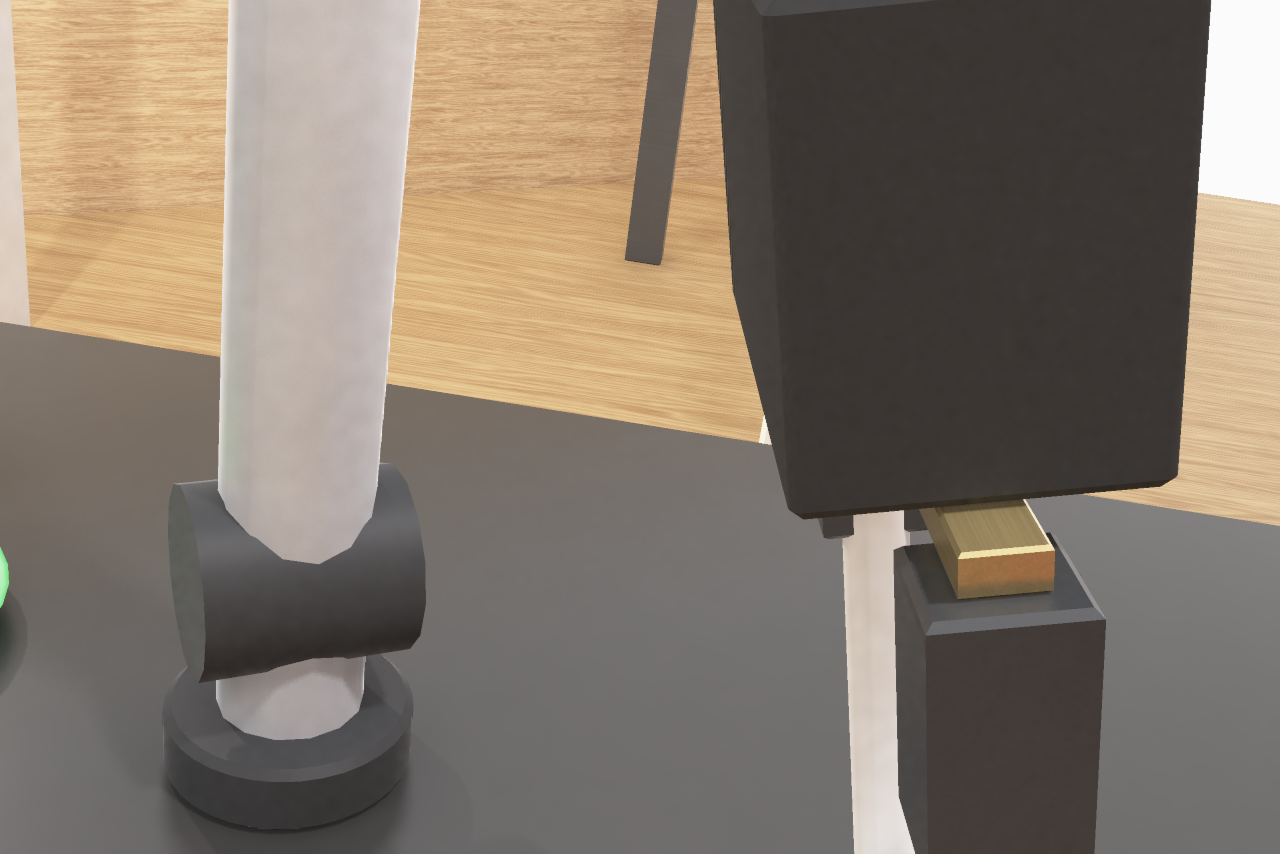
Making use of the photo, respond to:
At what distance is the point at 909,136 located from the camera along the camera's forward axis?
145mm

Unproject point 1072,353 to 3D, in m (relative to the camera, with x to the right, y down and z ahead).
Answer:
(0.047, -0.008, 0.155)

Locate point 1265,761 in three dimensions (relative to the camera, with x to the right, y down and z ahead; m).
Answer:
(0.350, 0.187, 0.805)

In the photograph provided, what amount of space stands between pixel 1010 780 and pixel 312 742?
548 millimetres

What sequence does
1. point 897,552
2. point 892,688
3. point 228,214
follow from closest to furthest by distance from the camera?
point 897,552 → point 892,688 → point 228,214

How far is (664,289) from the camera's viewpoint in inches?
136.90

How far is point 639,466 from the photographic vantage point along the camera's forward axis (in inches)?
40.75

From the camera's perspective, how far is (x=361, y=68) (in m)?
0.516

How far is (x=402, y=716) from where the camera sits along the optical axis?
69.0 cm

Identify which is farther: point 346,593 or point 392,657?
point 392,657

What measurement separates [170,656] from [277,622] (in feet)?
0.587

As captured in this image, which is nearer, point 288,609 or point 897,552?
point 897,552

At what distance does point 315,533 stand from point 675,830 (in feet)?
0.752

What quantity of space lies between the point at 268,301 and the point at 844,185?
444 mm

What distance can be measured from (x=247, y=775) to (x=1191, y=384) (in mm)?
3084

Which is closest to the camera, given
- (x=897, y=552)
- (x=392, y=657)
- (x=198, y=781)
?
(x=897, y=552)

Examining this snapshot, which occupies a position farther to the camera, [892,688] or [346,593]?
[346,593]

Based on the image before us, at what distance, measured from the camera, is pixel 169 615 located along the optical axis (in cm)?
79.9

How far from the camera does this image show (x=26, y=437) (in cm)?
96.0

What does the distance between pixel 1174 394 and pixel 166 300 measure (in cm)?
307.1

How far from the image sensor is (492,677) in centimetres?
78.5

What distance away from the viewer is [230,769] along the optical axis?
25.34 inches

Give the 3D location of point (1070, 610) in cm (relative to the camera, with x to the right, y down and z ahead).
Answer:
(4.6, 2.0, 15.4)
